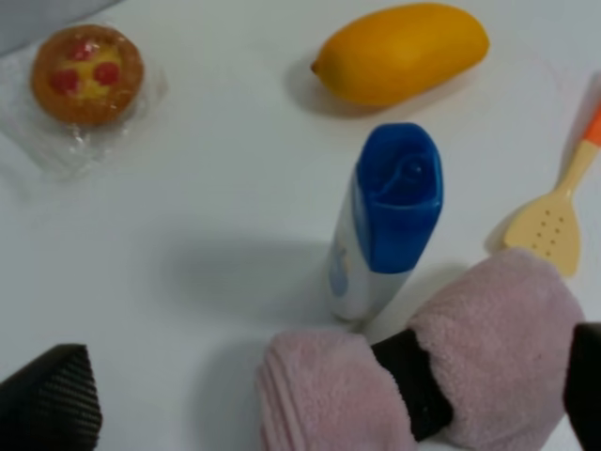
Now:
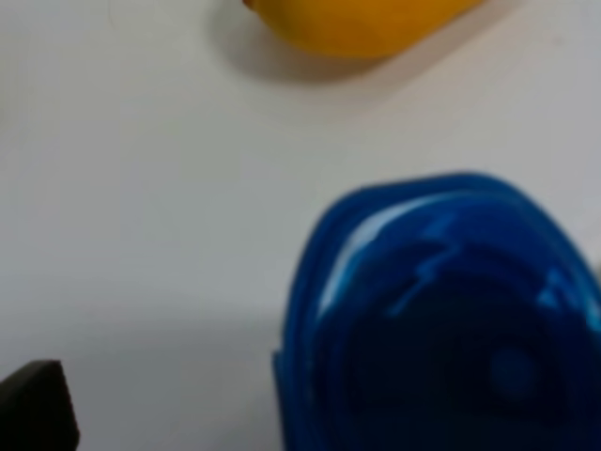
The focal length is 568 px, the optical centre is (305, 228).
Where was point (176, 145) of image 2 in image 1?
[254, 163]
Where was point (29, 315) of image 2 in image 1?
[180, 240]
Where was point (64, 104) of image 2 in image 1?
[197, 139]
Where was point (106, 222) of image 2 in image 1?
[219, 198]
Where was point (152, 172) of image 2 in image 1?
[242, 175]
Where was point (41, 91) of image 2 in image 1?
[185, 132]
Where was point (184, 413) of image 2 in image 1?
[258, 290]
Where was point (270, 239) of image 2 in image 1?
[301, 211]
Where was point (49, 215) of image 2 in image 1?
[190, 193]
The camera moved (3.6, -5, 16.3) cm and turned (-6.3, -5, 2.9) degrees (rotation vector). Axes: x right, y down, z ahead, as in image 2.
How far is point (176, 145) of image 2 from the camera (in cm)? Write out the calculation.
Match in image 1: (254, 163)
Lens distortion: small
Corrected for the turn = (254, 163) rotated by (6.3, 5, -2.9) degrees = (298, 101)
Disparity in x = 298 - 176 = 122 px
Pixels from centre = 298 - 305 = -7 px
Depth = (focal length * move right - pixels from centre * move ahead) / disparity = (568 * 3.6 - (-7) * 16.3) / 122 = (2044.8 - (-114.1)) / 122 = 2158.9 / 122 = 17.7 cm
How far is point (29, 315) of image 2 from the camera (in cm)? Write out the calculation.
Match in image 1: (180, 240)
Lens distortion: small
Corrected for the turn = (180, 240) rotated by (6.3, 5, -2.9) degrees = (230, 183)
Disparity in x = 230 - 29 = 201 px
Pixels from centre = 230 - 305 = -75 px
Depth = (focal length * move right - pixels from centre * move ahead) / disparity = (568 * 3.6 - (-75) * 16.3) / 201 = (2044.8 - (-1222.5)) / 201 = 3267.3 / 201 = 16.3 cm
